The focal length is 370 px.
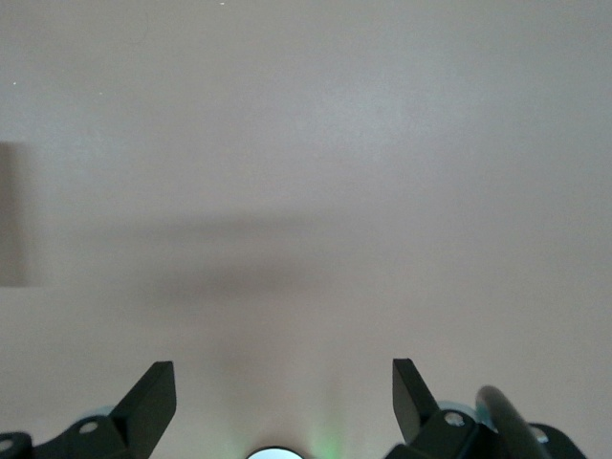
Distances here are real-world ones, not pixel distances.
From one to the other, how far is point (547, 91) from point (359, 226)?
36.5 cm

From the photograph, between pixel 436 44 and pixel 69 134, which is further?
pixel 69 134

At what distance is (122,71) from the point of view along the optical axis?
59.1cm

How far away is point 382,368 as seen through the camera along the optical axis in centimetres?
68.2

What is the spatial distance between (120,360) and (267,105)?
0.542 m

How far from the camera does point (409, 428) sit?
13.0 cm

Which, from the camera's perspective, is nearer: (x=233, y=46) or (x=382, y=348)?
(x=233, y=46)

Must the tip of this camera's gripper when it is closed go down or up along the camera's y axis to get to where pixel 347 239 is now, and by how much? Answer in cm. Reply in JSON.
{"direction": "up", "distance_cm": 4.5}

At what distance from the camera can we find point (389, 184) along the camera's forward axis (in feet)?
2.019

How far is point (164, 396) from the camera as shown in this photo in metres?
0.140

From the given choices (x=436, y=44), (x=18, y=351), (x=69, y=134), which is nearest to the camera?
(x=436, y=44)

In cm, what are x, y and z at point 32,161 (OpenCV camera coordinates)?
(-46.8, -11.9, 62.3)

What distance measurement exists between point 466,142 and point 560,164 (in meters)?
0.162

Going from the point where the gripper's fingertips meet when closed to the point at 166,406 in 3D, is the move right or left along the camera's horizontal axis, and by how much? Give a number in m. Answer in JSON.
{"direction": "left", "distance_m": 0.044}

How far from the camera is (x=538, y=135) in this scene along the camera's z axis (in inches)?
23.38

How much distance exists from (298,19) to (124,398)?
59.3cm

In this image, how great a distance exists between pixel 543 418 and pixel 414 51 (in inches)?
27.72

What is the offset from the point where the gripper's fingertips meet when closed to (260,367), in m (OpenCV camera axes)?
(-0.078, 0.195, 0.524)

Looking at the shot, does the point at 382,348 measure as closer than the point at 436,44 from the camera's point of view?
No

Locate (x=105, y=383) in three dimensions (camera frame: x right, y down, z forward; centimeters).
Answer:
(-38.9, 29.4, 70.4)

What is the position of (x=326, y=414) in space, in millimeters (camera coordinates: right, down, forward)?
(35, 351, 704)

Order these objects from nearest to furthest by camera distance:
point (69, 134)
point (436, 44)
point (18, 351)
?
1. point (436, 44)
2. point (69, 134)
3. point (18, 351)

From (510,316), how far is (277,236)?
0.436 metres

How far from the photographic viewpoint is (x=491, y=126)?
23.36 inches

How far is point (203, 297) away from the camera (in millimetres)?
664

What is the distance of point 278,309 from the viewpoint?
664 mm

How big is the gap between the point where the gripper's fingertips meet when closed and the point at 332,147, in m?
0.487
